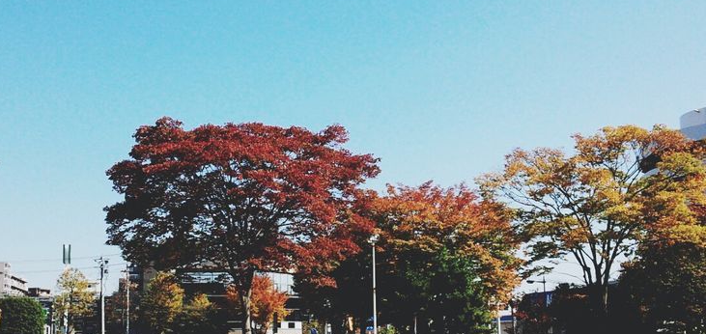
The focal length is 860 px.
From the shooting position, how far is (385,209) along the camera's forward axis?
39.2m

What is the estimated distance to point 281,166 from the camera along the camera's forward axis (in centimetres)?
3030

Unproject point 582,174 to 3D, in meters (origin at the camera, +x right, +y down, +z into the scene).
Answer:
(8.55, 0.27, 32.55)

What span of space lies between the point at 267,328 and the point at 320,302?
30486 millimetres

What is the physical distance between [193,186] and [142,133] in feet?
11.6

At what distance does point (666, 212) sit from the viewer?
31780mm

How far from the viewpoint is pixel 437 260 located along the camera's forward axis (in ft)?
132

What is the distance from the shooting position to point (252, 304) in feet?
225

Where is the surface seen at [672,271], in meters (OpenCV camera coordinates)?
(14.05, 4.61, 38.73)

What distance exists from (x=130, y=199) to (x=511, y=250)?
59.7 ft

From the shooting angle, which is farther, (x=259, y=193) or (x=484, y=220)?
(x=484, y=220)

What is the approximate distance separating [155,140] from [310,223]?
21.3 ft

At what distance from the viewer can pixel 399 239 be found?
38.7 m

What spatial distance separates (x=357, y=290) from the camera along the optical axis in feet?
141

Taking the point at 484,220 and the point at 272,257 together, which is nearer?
the point at 272,257

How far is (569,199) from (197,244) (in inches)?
557

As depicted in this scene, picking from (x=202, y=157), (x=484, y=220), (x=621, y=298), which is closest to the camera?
(x=202, y=157)

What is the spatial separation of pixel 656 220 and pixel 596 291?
3869 mm

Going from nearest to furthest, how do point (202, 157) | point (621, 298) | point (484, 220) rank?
1. point (202, 157)
2. point (484, 220)
3. point (621, 298)

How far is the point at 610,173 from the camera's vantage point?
33.1 meters

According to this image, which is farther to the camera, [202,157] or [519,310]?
[519,310]

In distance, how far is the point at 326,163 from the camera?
31.7 meters

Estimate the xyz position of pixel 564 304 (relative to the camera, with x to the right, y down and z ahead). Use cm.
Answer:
(1261, 824, 5226)
